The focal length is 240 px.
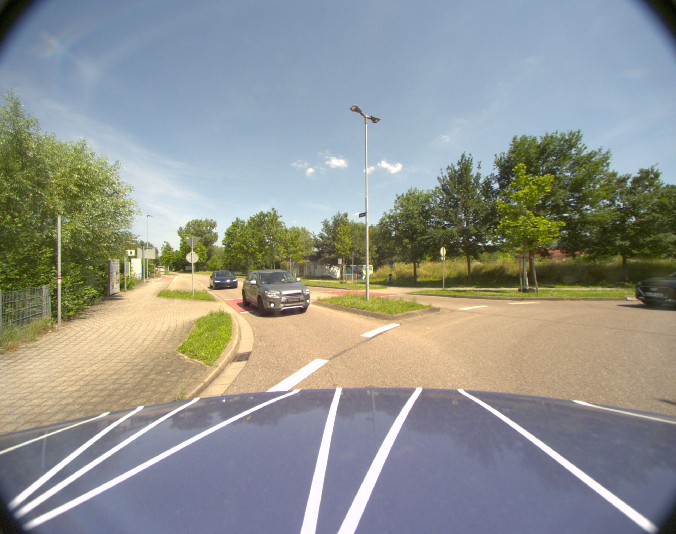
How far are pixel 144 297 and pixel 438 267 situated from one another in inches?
1133

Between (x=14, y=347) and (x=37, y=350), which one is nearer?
(x=14, y=347)

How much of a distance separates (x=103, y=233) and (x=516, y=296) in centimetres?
1930

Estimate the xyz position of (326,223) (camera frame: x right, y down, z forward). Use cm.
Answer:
(-207, -737, 3828)

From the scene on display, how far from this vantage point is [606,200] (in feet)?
63.6

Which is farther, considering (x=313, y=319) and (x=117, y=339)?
(x=313, y=319)

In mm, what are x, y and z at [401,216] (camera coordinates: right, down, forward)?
(6661, -5639, 25299)

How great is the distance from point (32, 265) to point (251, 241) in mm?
43222

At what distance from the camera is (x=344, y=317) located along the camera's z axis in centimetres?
838

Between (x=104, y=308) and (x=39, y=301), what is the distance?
492cm

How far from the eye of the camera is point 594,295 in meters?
11.9

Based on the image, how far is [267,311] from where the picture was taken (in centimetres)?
782

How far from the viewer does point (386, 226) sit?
26.3 metres

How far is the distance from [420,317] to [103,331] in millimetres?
9215

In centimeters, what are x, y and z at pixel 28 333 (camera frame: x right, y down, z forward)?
(-706, 145, 539)

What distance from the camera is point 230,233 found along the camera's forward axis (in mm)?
50105

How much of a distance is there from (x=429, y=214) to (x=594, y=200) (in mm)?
12094

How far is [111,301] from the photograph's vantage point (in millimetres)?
12068

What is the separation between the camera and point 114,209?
1006cm

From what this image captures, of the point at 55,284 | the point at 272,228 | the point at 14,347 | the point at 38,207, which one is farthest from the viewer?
the point at 272,228

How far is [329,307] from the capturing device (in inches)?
384

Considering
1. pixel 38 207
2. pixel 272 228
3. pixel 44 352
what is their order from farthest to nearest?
pixel 272 228
pixel 38 207
pixel 44 352

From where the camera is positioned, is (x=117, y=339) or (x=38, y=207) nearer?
(x=117, y=339)
